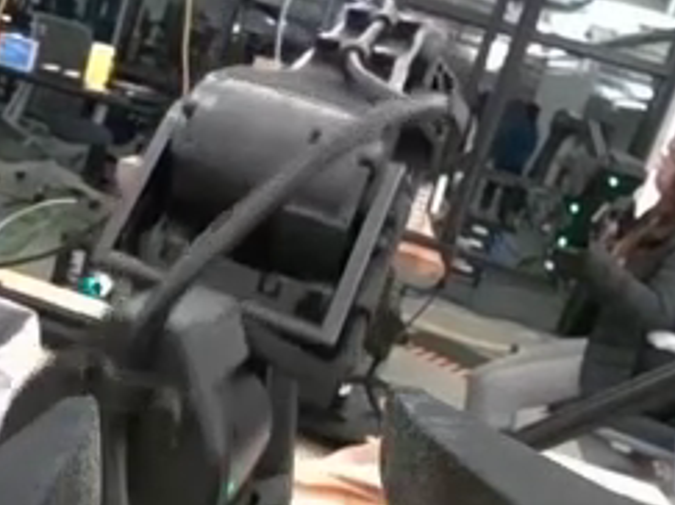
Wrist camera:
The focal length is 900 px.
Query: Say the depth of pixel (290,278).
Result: 264 mm
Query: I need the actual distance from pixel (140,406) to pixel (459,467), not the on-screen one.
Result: 128 mm
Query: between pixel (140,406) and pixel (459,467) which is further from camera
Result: Pixel (140,406)
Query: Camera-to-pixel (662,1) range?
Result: 4498 mm
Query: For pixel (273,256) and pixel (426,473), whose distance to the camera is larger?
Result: Pixel (273,256)
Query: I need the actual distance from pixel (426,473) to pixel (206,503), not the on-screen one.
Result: 123 mm
